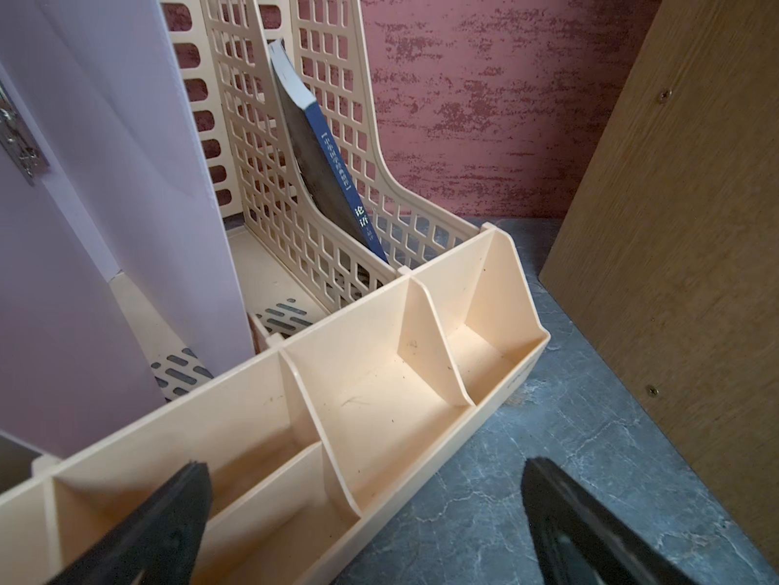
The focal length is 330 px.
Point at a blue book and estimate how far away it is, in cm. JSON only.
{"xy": [323, 169], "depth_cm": 18.2}
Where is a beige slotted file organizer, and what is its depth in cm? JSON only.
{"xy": [346, 413], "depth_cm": 18.6}
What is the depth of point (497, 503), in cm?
18.7
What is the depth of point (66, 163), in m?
0.235
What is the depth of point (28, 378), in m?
0.111
